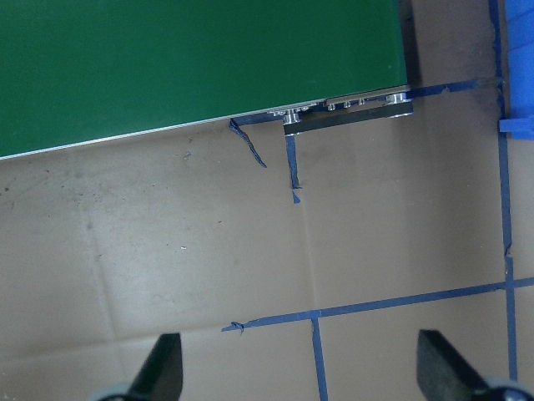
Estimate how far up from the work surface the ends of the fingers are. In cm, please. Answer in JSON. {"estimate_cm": 29.3}
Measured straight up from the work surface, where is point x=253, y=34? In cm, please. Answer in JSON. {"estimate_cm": 7.0}
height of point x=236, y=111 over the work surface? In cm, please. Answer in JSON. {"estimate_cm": 7.2}
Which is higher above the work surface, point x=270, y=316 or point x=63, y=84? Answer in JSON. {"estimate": "point x=63, y=84"}
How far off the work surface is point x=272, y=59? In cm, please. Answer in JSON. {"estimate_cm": 7.0}
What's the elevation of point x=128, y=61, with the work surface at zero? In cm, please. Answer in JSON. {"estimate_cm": 7.0}
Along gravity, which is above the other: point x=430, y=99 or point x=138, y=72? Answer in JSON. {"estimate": "point x=138, y=72"}
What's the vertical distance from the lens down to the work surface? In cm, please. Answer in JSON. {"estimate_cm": 44.1}
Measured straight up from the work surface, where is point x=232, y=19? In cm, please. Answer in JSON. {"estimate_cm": 6.9}
